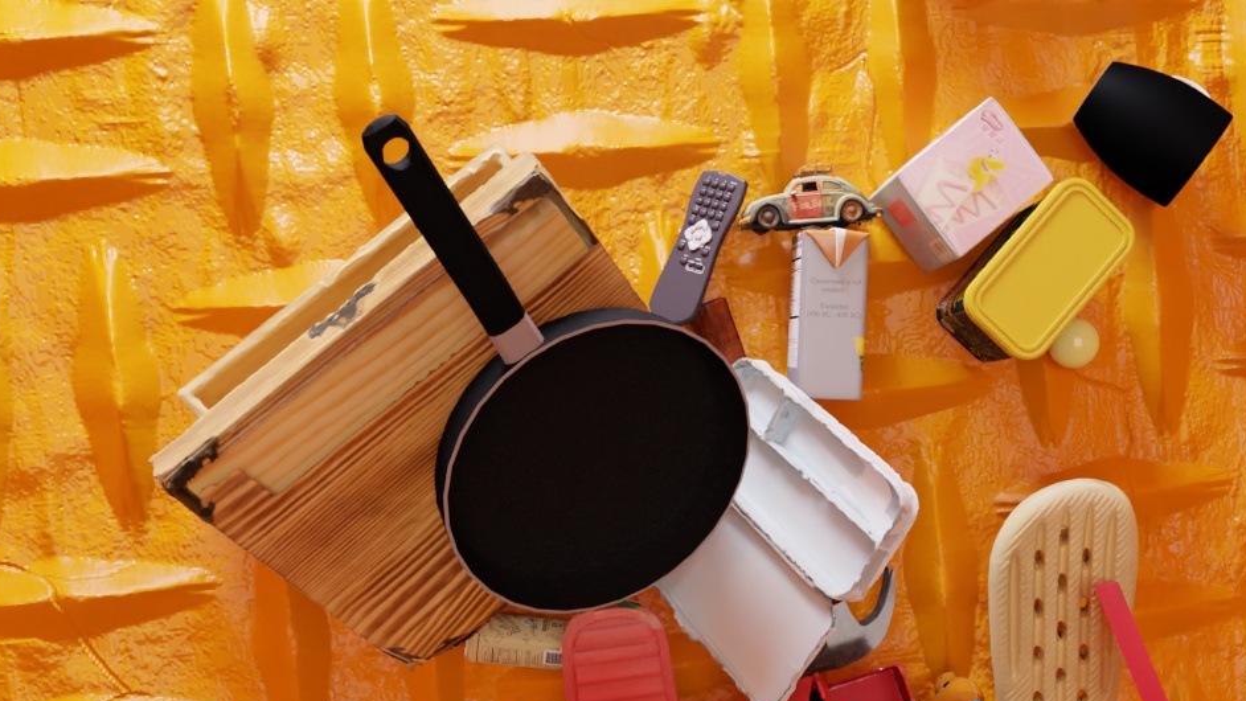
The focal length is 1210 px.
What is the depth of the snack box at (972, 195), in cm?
91.6
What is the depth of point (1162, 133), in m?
0.91
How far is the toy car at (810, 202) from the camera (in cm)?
92.2
